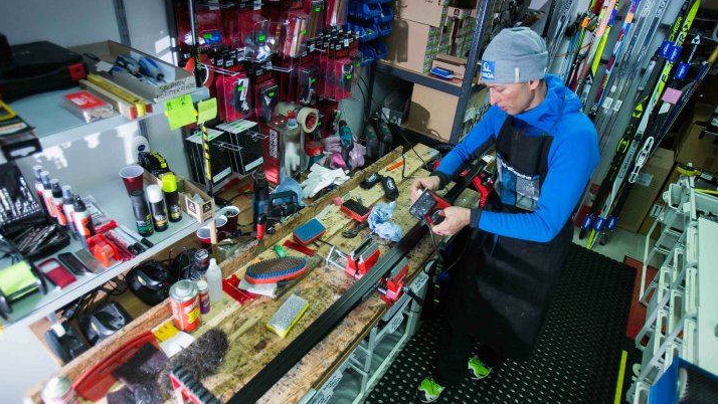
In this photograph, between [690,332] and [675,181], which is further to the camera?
[675,181]

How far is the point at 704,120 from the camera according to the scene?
3.28m

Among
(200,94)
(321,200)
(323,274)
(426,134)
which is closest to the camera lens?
(200,94)

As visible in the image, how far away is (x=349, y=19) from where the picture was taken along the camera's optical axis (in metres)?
2.68

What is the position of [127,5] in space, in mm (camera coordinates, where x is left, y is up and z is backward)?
(888, 753, -1613)

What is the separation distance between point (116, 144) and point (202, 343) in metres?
0.95

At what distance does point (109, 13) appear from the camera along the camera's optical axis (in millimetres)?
1578

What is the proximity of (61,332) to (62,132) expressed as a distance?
0.76 metres

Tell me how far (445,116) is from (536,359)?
1.68 meters

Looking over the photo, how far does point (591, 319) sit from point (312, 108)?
7.78ft

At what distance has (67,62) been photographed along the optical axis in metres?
1.25

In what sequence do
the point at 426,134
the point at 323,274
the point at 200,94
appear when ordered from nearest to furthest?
the point at 200,94 < the point at 323,274 < the point at 426,134

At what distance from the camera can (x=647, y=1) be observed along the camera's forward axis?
3.08 metres

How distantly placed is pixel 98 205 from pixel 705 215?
3362 mm

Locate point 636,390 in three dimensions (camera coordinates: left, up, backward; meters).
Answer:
(-1.33, -0.90, -2.03)

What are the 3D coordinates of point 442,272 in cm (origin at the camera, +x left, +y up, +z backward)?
(-49, -41, -245)

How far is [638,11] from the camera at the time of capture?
3.16 meters

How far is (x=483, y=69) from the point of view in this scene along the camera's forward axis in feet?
5.12

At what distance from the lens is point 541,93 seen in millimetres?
1587

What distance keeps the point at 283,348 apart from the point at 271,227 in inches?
23.0

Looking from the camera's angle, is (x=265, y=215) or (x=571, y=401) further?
(x=571, y=401)

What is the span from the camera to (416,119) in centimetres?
315

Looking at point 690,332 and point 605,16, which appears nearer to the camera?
point 690,332
